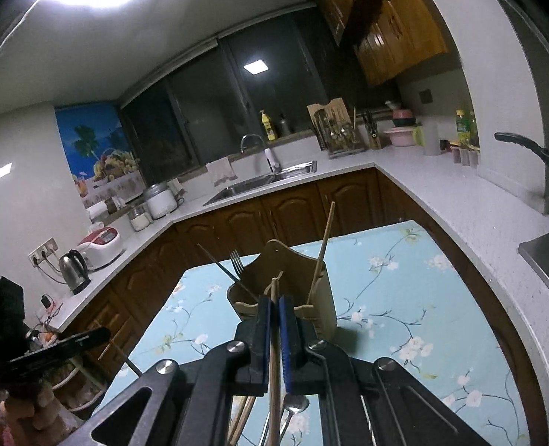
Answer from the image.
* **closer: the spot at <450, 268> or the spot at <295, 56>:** The spot at <450, 268>
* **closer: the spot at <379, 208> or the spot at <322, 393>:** The spot at <322, 393>
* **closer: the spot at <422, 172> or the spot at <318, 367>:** The spot at <318, 367>
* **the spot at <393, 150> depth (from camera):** 130.9 centimetres
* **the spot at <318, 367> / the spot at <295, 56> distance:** 215.3 centimetres
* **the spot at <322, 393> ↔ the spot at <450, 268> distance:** 47.9 centimetres
